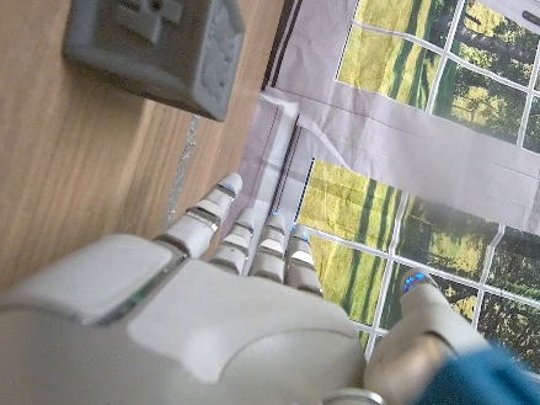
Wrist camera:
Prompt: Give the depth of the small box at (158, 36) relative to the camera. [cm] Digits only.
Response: 12.2

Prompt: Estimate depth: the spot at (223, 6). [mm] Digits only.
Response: 132

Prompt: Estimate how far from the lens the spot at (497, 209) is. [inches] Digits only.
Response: 18.9

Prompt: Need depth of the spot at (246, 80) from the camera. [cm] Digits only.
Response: 41.6

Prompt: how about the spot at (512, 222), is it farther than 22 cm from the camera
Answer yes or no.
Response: Yes.

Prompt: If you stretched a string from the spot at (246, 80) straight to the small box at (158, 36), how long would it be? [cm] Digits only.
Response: 31.1

